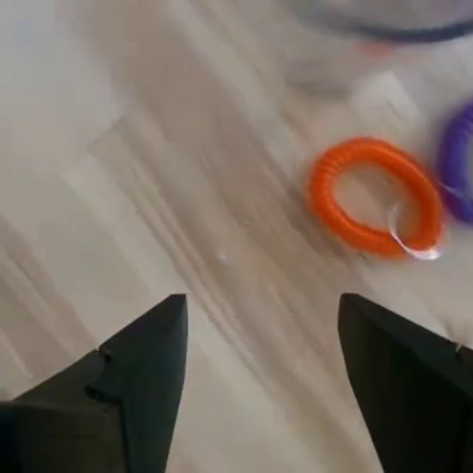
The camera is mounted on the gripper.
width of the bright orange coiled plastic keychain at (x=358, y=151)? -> roughly 5.7 cm
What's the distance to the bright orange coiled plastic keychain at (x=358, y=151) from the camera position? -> Approximately 17.0 cm.
